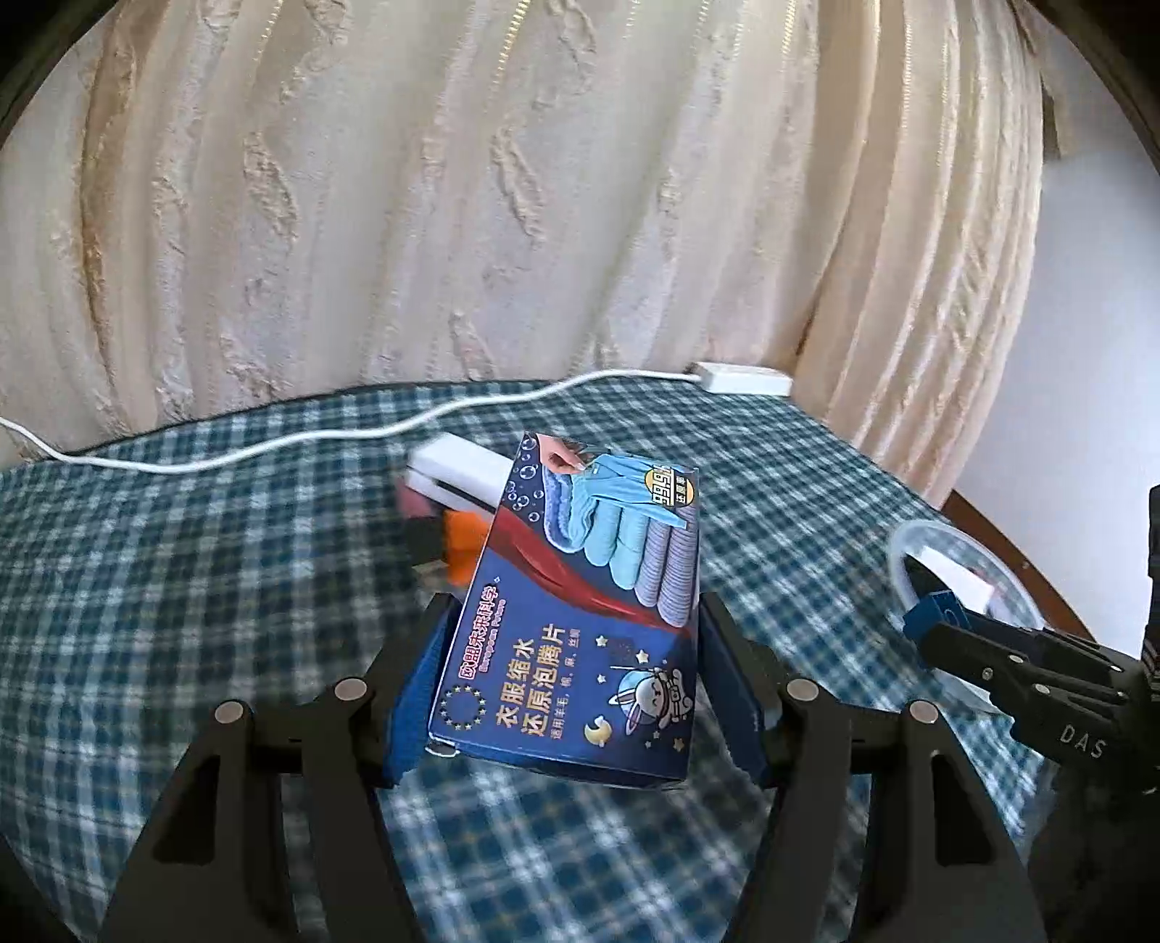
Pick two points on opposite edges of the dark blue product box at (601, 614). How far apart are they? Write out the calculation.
Physical size ~ 5.7 cm
Edges: (469, 589), (696, 633)
Apparent size = sqrt((696 - 469)**2 + (633 - 589)**2) = 231 px
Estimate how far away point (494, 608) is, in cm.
10.1
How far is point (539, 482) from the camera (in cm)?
12.9
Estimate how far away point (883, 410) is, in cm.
75.5
